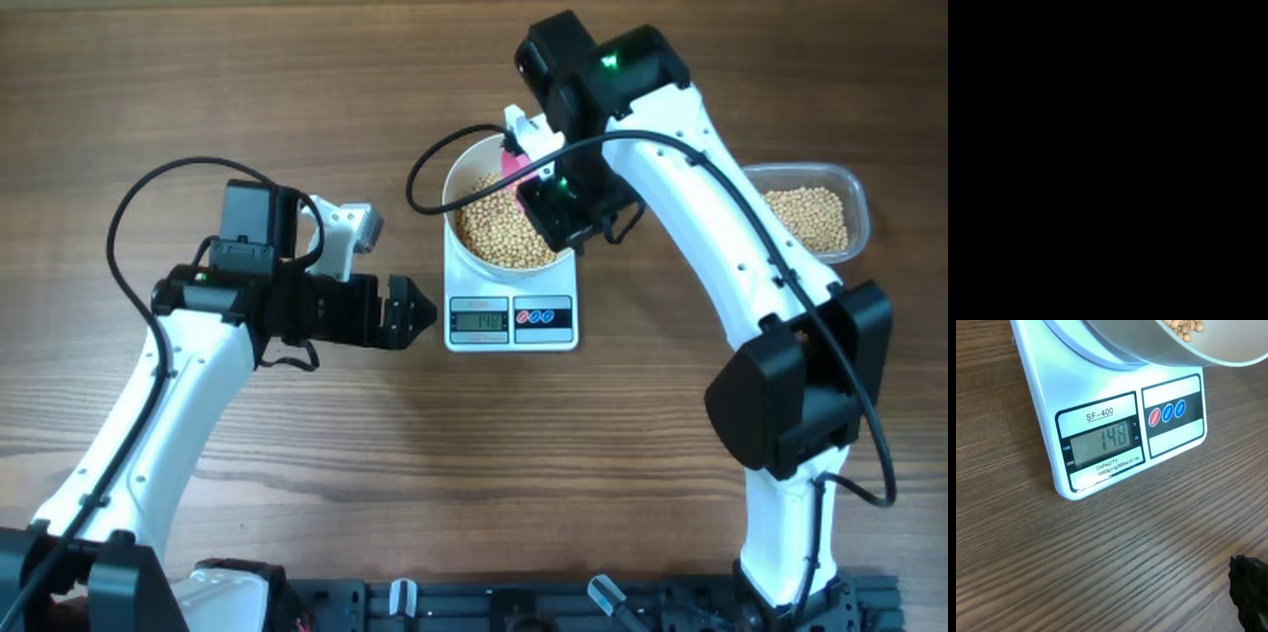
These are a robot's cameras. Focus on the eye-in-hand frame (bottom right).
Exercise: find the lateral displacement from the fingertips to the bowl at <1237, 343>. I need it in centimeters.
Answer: 8.8 cm to the right
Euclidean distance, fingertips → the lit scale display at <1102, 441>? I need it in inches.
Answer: about 5.0 in
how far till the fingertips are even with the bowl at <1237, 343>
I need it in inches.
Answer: about 5.1 in
